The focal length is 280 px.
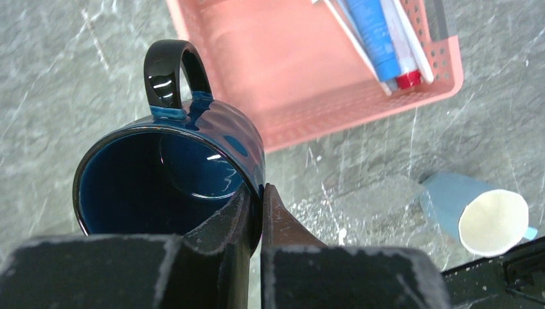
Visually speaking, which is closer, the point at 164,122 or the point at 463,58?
the point at 164,122

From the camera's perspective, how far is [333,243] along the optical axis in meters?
0.440

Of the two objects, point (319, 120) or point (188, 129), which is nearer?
point (188, 129)

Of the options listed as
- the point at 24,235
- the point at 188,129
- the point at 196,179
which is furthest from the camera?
the point at 24,235

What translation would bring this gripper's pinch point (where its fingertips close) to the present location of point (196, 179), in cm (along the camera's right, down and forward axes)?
(-4.3, -0.2, 3.2)

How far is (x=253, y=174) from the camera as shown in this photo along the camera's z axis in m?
0.128

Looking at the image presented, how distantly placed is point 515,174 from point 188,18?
0.524 m

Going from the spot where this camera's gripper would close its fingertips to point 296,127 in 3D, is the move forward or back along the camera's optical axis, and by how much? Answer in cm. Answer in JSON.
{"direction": "forward", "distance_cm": 24.5}

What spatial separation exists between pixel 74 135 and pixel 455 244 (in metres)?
0.614

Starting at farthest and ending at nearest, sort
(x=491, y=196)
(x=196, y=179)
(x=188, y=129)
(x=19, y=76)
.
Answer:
(x=19, y=76) → (x=491, y=196) → (x=196, y=179) → (x=188, y=129)

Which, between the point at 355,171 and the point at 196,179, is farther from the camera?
the point at 355,171

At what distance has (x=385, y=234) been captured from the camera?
1.441ft

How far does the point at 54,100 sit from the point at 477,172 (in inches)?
25.13

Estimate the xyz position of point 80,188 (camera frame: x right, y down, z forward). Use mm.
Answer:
(-86, 14, 123)

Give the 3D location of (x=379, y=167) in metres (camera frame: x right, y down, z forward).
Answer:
(0.163, 0.017, 0.420)

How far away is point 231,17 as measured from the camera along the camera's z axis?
37.4cm

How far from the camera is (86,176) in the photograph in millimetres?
123

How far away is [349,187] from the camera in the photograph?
0.424 m

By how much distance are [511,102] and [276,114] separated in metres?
0.351

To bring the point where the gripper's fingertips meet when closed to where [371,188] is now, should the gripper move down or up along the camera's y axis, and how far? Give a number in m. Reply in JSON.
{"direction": "down", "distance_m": 0.032}

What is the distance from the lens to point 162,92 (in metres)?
0.113

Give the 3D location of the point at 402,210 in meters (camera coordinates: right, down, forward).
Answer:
(0.205, 0.086, 0.433)

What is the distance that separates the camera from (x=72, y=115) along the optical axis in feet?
1.292

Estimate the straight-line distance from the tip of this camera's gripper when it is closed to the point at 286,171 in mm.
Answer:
269

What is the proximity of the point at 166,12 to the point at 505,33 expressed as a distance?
0.476 m

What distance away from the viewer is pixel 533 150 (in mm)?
422

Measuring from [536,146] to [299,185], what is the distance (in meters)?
0.369
